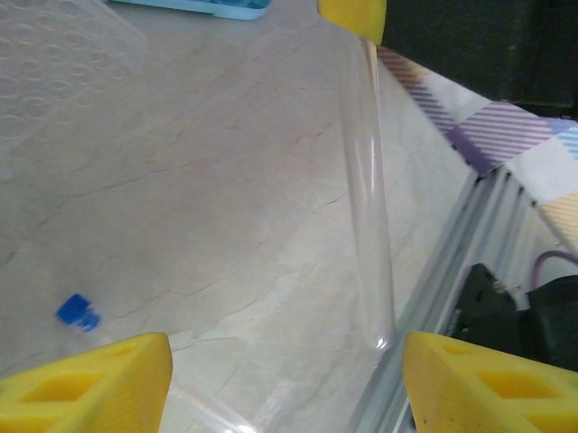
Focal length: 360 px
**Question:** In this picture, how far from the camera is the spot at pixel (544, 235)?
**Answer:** 20.0 inches

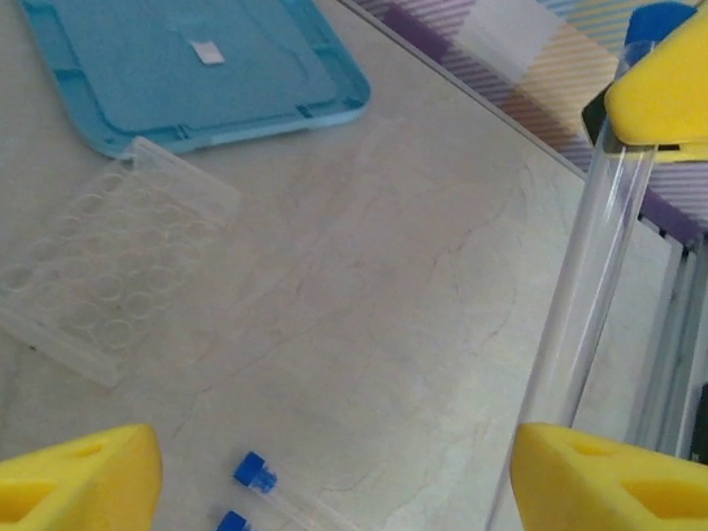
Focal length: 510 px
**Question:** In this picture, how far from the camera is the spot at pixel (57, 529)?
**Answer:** 2.3 inches

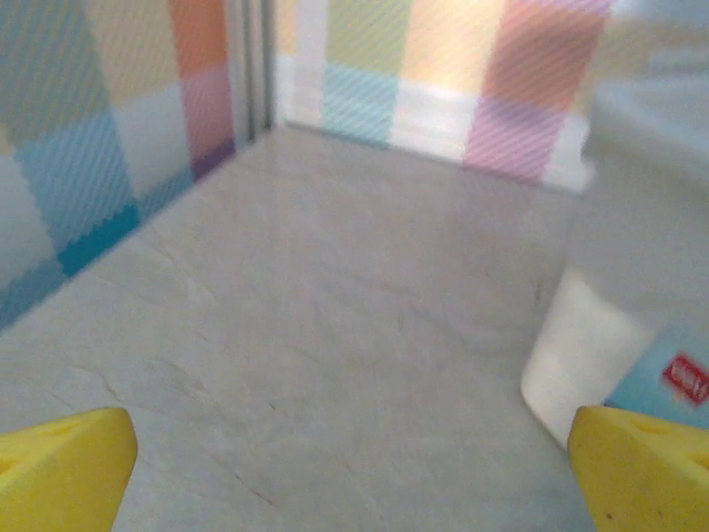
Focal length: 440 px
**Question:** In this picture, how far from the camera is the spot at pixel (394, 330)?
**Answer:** 11.4 inches

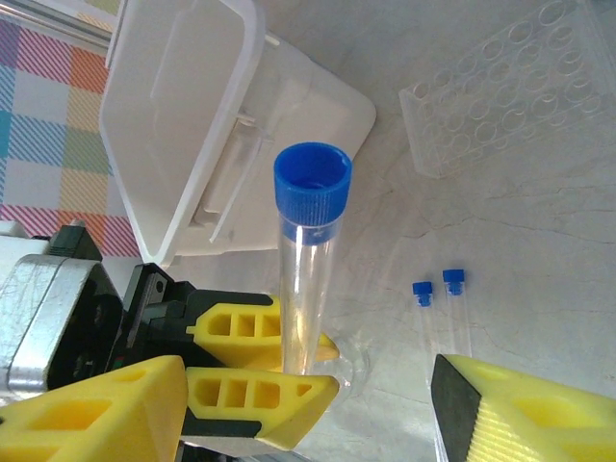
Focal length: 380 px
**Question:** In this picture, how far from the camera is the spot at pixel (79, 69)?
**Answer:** 31.2 inches

